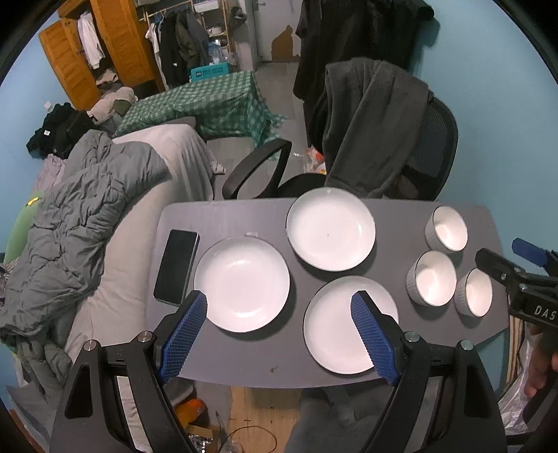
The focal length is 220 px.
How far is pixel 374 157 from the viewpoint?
524 millimetres

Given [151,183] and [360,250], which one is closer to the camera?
[360,250]

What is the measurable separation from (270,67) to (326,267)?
2661mm

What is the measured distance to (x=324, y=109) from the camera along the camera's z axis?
0.51m

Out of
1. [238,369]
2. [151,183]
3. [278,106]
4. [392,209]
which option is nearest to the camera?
[238,369]

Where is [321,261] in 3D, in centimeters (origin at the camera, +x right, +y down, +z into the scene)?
(8.0, 4.9, 37.5)

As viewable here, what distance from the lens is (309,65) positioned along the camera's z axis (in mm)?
785

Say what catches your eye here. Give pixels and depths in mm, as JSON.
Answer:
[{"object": "dark garment", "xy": [369, 122], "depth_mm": 463}, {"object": "grey table", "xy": [237, 216], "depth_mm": 414}, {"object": "black office chair", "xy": [432, 146], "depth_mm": 404}, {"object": "dark phone", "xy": [176, 266], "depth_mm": 385}]

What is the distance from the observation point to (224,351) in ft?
1.07

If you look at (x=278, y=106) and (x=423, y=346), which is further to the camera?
(x=278, y=106)

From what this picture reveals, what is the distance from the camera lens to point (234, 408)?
79.5cm

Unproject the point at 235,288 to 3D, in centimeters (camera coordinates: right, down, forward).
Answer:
(-7.3, 9.5, 36.3)

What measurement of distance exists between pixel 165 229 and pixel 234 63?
1.84 metres

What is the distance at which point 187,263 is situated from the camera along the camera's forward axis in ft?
1.27

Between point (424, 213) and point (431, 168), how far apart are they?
14.8 centimetres

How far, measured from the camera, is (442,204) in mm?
413

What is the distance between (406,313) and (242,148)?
4.499 ft

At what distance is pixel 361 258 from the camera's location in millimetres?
363
